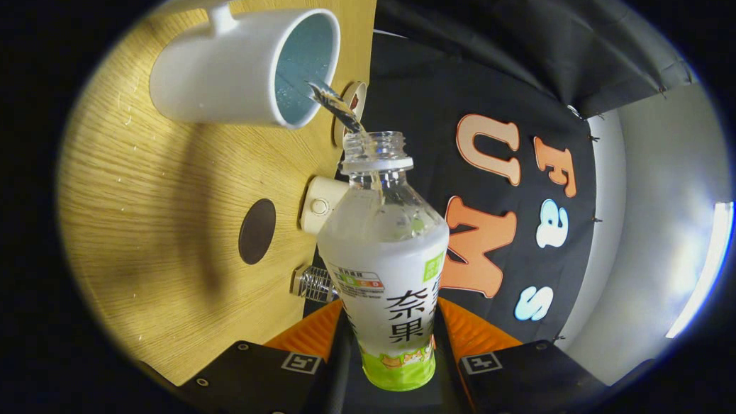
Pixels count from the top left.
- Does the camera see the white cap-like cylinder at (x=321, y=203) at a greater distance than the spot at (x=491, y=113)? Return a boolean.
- False
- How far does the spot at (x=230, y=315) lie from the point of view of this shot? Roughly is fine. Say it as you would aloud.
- Two hundred fifty-five millimetres.
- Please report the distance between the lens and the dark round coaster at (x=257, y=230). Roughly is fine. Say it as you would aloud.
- Three hundred nineteen millimetres.
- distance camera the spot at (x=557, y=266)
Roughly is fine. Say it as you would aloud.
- Seven hundred forty-seven millimetres.
